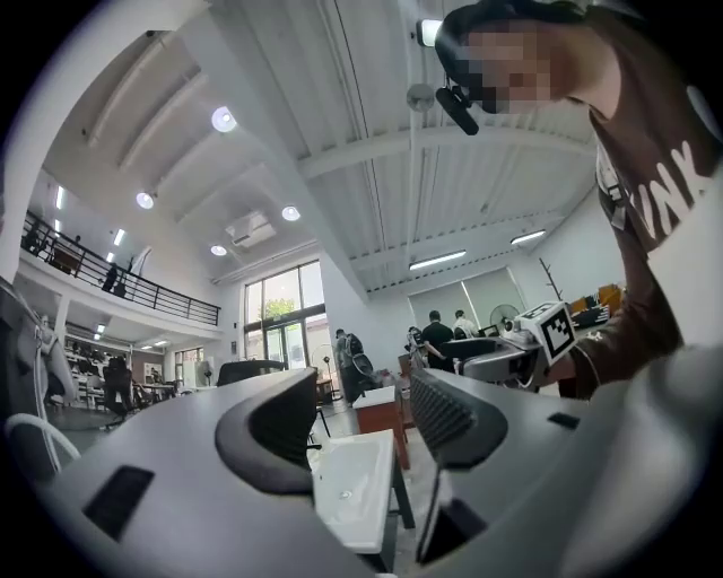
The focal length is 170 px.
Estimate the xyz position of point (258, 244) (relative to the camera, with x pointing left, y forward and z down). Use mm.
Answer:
(3774, 5476, -1564)

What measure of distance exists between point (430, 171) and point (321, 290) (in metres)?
4.43

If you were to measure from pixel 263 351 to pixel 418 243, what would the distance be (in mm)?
5518

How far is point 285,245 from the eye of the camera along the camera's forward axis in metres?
5.31

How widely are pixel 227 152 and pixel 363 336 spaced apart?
19.391 feet

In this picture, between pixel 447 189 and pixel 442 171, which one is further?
pixel 447 189

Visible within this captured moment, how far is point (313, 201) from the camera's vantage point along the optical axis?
1.51 metres

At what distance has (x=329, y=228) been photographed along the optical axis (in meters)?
1.92

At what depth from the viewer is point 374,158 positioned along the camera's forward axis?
143.4cm

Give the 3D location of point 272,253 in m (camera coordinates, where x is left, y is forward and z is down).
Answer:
(3.050, 5.313, -1.164)

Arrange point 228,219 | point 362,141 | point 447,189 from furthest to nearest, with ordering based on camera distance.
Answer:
point 228,219 → point 447,189 → point 362,141

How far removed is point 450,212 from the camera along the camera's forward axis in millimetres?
2365

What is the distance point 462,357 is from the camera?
260 mm

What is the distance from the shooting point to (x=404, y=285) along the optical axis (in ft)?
15.43

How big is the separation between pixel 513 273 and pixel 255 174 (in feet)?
26.43

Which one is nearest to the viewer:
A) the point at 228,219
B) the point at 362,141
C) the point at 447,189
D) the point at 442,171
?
the point at 362,141

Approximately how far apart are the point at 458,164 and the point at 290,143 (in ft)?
5.82

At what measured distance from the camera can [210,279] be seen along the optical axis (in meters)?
5.14

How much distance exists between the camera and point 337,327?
458.3 centimetres

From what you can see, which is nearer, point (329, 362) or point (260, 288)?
point (329, 362)

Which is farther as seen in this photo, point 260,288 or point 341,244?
point 260,288

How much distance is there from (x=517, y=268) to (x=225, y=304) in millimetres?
10312

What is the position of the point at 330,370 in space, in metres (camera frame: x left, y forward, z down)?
(0.872, 4.242, 2.224)
